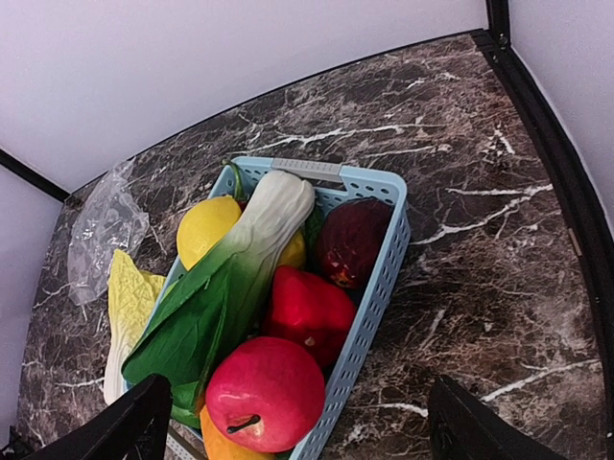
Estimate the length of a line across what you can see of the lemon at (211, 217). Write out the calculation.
Physical span ≈ 7.5 cm
Endpoints: (177, 251), (231, 198)
Apparent span = √((231 - 177)² + (251 - 198)²) = 76 px
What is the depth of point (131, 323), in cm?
32.9
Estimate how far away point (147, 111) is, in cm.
60.5
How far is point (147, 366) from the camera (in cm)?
18.0
